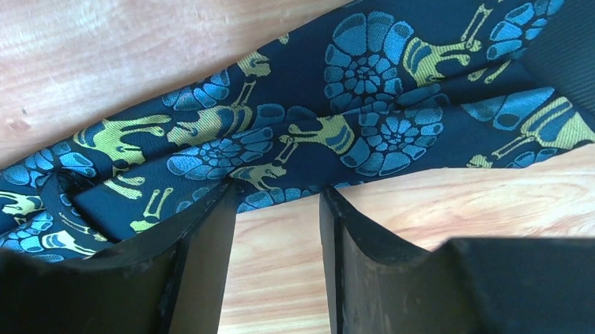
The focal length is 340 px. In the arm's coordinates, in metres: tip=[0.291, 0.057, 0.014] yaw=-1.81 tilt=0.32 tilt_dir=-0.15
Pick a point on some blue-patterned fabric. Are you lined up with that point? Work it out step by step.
Blue-patterned fabric: at (392, 91)
Going straight down, the gripper lands at: (276, 189)
Offset right in the picture ≈ 0.044 m
Offset up in the picture ≈ 0.047 m
Picture right, in the arm's axes = (cos(yaw), sin(yaw)) = (cos(-1.81), sin(-1.81)) = (-0.237, -0.972)
Picture up, in the arm's axes = (-sin(yaw), cos(yaw)) = (0.972, -0.237)
Move = offset right × picture right + offset up × picture up = 0.044 × (-0.237, -0.972) + 0.047 × (0.972, -0.237) = (0.035, -0.054) m
New position = tip + move = (0.291, 0.057) + (0.035, -0.054) = (0.326, 0.003) m
Length of the move = √(0.035² + (-0.054)²) = 0.064 m
Lined up (within 0.02 m)? 0.064 ≥ 0.02, so no
